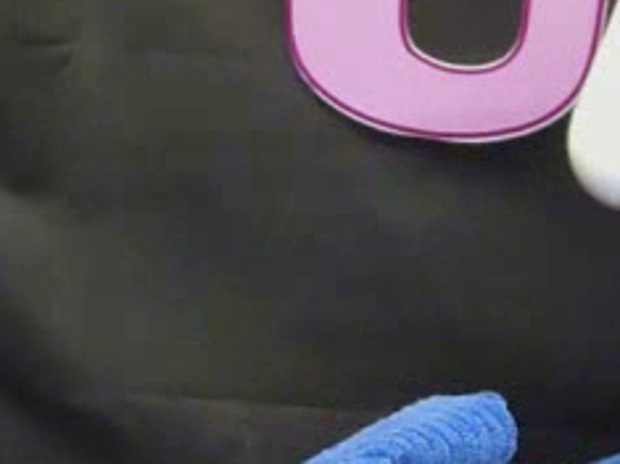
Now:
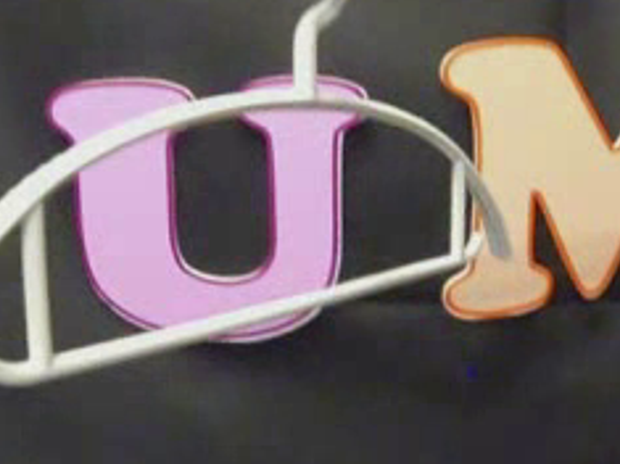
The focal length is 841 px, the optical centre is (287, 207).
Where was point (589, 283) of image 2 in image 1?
out of view
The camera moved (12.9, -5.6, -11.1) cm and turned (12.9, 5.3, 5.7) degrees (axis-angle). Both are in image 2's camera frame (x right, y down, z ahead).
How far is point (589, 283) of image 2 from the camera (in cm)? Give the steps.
Same point in image 1: out of view, so can't triangulate
Depth: about 76.3 cm
